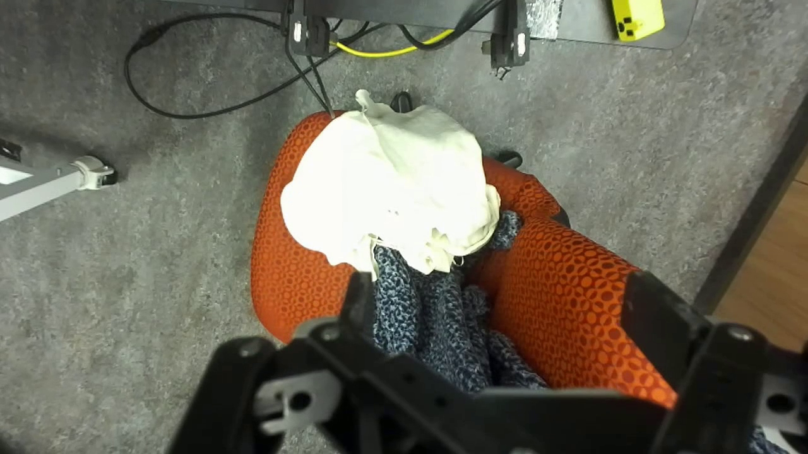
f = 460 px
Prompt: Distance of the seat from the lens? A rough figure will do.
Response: 57 cm

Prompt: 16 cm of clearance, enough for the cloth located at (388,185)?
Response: no

